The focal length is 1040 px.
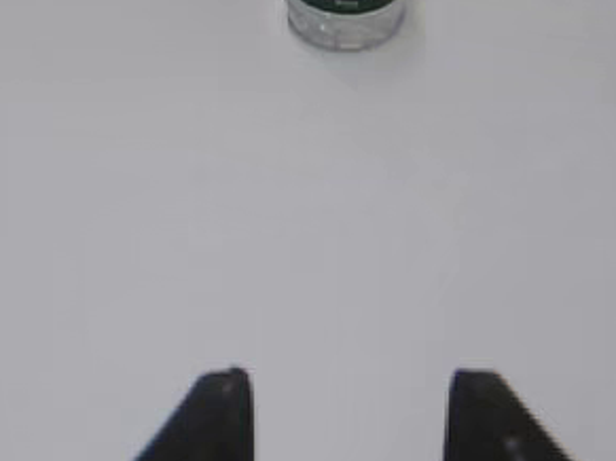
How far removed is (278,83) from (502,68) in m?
0.11

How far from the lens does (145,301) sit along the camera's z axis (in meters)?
0.41

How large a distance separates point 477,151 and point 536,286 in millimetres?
75

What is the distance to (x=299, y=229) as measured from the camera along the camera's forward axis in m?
0.43

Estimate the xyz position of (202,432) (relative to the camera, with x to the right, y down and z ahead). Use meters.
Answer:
(-0.010, 0.019, 0.101)

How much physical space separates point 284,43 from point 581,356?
8.24 inches

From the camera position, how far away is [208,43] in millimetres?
502

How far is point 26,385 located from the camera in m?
0.38

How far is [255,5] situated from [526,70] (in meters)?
0.14

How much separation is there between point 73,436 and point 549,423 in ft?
0.56

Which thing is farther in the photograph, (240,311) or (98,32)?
(98,32)

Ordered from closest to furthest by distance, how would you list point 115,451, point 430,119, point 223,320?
point 115,451, point 223,320, point 430,119

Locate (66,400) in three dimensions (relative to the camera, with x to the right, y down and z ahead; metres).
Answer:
(-0.086, 0.061, 0.380)

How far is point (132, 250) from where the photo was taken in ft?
1.39

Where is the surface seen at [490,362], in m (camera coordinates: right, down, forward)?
(0.069, 0.050, 0.395)

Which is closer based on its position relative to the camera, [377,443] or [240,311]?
[377,443]

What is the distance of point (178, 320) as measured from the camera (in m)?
0.40

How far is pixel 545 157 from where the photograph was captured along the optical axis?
1.512 ft

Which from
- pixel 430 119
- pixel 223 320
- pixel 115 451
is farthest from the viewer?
pixel 430 119

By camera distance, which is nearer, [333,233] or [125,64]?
[333,233]

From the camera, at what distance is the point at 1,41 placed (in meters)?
0.50

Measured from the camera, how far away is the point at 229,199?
440 millimetres

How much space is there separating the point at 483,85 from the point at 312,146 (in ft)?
0.30
